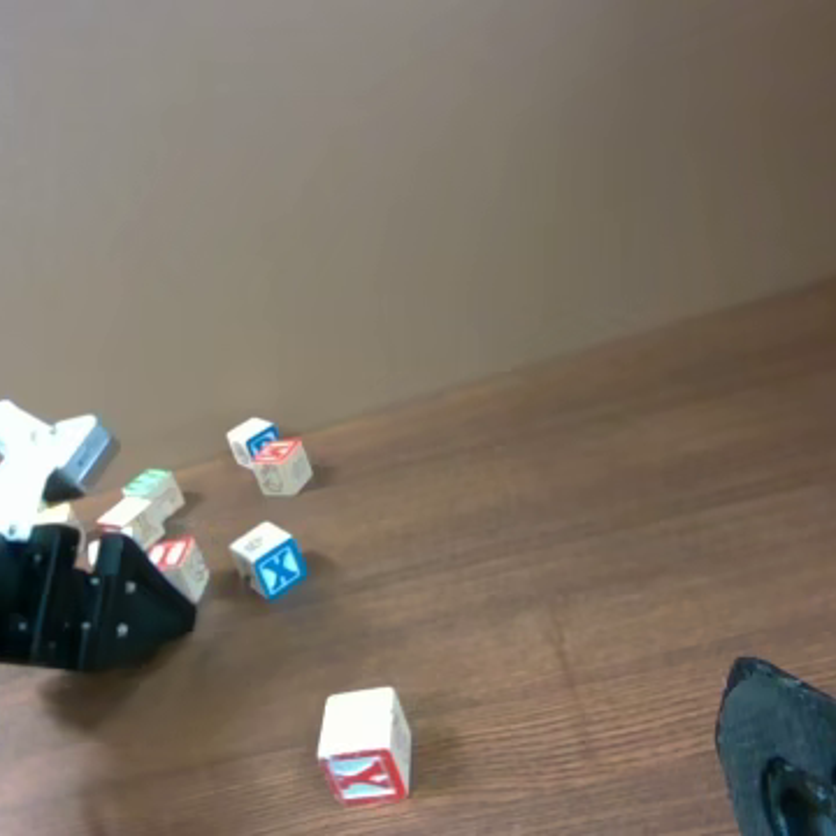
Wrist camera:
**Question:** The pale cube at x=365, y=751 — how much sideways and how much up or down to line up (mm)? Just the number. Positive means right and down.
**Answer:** +3, +161

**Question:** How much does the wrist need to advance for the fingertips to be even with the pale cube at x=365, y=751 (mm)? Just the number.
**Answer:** 133

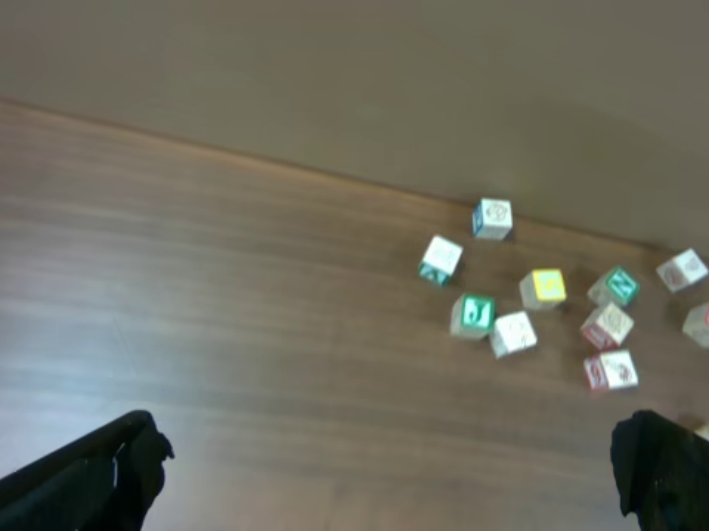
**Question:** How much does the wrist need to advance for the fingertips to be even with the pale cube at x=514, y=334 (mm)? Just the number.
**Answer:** 287

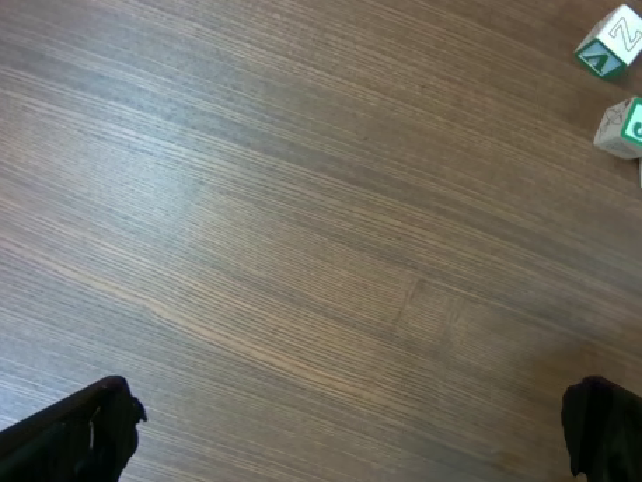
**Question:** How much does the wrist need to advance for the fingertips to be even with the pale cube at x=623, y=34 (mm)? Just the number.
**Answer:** 265

